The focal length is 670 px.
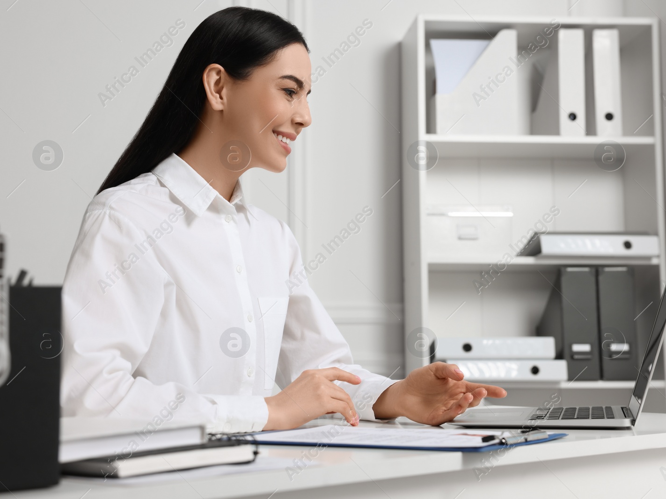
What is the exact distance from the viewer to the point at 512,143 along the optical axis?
2318 millimetres

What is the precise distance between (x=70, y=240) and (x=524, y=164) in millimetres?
1682

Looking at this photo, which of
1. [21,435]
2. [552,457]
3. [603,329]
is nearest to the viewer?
[21,435]

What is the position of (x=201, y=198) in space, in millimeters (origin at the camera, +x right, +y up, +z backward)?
(-250, 97, -1273)

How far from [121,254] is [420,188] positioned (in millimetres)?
1393

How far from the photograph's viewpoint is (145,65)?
2.37m

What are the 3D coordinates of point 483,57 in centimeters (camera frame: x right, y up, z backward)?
(53, 67, -234)

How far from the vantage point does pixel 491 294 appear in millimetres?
2500

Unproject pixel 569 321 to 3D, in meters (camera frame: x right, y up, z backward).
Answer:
(0.78, -0.24, -2.22)

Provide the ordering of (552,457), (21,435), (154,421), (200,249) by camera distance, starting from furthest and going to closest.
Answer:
(200,249), (552,457), (154,421), (21,435)

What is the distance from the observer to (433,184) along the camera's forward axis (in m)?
2.51

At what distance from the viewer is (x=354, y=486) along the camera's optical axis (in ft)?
1.87

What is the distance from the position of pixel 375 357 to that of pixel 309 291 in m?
1.07

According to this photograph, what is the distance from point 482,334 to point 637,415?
1.52 meters

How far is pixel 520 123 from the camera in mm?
2442

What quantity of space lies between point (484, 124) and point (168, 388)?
1.78m

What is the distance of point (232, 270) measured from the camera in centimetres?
126

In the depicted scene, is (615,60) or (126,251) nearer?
(126,251)

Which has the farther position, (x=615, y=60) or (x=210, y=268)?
(x=615, y=60)

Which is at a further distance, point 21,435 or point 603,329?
point 603,329

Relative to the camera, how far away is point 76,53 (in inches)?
92.1

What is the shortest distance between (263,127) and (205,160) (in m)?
0.14

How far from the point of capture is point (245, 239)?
1377 millimetres
